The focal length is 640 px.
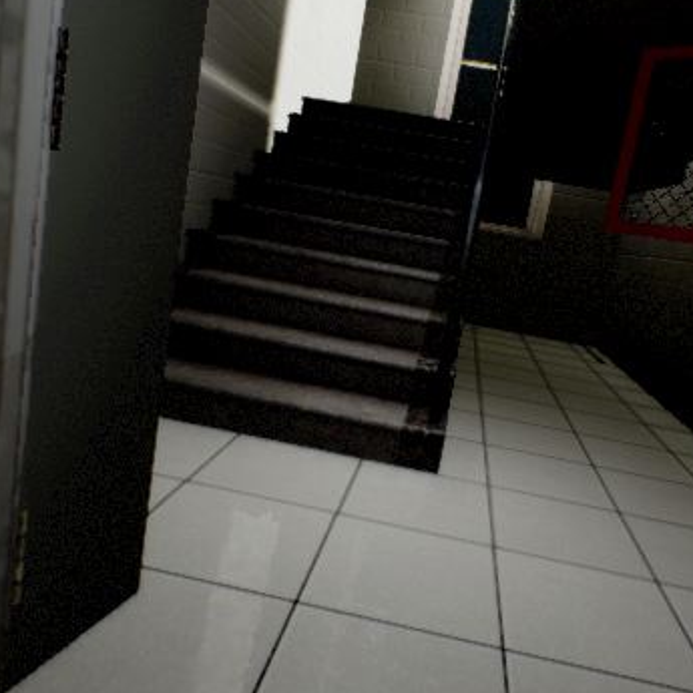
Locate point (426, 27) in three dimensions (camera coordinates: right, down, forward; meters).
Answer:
(0.84, -3.25, 6.39)

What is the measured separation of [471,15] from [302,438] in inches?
221

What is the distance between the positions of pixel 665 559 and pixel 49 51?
217 centimetres

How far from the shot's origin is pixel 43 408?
1.10 metres

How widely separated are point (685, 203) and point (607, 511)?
10.4 feet

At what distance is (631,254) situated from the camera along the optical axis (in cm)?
584

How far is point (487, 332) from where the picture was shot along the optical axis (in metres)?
6.42

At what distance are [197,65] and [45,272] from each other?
0.52 metres

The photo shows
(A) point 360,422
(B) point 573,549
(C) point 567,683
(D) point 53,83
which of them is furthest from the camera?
(A) point 360,422

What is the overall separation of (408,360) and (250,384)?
0.68 meters

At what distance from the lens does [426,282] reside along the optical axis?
10.7 ft

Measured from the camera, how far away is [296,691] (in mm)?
1289

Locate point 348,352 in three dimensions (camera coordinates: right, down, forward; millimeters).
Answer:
(20, 22, 2764)

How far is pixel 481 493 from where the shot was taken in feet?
7.81

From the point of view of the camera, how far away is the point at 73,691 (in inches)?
48.2

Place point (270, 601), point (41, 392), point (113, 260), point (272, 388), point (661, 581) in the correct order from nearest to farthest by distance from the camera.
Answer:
1. point (41, 392)
2. point (113, 260)
3. point (270, 601)
4. point (661, 581)
5. point (272, 388)

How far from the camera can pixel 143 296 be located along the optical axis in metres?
1.28

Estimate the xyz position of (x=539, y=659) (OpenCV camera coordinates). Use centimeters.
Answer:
(45, 72, 148)

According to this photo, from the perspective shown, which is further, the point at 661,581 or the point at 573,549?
the point at 573,549

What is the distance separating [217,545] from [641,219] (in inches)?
208

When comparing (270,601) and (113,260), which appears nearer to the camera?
(113,260)

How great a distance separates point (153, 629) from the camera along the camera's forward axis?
1415 mm

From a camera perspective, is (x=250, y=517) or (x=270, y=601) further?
(x=250, y=517)
